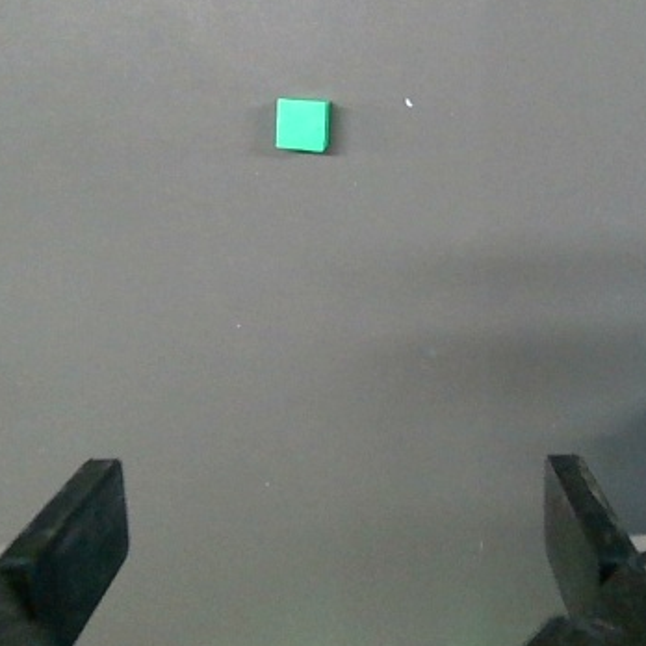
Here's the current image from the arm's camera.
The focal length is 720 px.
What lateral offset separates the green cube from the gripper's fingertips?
Left by 4.7 cm.
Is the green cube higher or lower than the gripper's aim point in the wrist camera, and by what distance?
Up by 11.4 cm.
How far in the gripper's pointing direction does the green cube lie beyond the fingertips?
~38.0 cm.
